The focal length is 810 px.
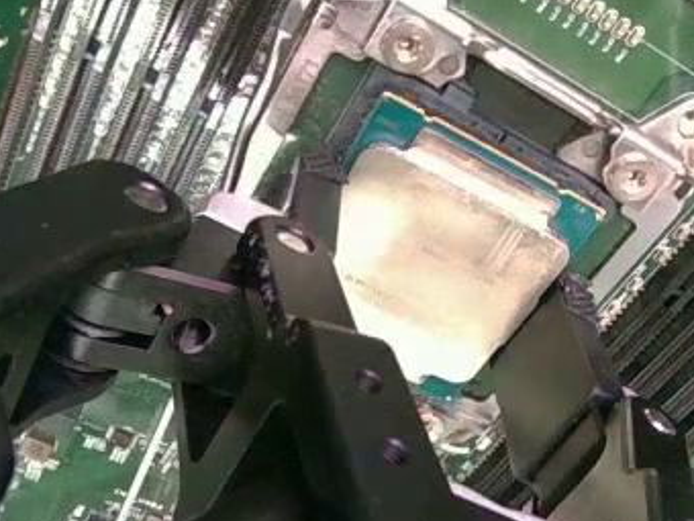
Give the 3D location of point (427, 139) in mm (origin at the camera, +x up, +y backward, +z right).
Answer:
(20, -137, 14)

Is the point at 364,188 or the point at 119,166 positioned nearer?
the point at 119,166

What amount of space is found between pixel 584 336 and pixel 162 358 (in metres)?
0.071

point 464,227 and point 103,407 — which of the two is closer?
point 464,227

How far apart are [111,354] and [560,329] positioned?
0.251ft

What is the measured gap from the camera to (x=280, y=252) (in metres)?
0.109

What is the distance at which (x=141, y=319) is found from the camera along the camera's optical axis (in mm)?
101

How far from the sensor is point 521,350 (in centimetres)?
14.8

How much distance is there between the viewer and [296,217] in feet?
0.411

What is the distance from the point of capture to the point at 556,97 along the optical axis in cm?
13.4

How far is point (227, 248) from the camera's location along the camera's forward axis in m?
0.116

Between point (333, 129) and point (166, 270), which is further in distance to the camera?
point (333, 129)

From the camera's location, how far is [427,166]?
136 mm

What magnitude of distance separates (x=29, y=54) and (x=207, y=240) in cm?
5.0

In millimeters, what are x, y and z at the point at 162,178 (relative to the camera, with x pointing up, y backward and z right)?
(15, -151, -34)

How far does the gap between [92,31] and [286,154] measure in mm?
38

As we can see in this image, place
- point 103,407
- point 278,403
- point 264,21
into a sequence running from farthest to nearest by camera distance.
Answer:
point 103,407
point 264,21
point 278,403

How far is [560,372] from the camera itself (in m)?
0.133

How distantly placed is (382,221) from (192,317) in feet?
0.154

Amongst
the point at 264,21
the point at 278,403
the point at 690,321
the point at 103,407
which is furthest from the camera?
the point at 103,407

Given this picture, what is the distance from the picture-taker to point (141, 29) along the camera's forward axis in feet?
0.448

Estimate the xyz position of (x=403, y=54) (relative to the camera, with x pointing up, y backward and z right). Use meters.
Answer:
(0.033, -0.132, 0.009)

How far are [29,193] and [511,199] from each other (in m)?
0.079
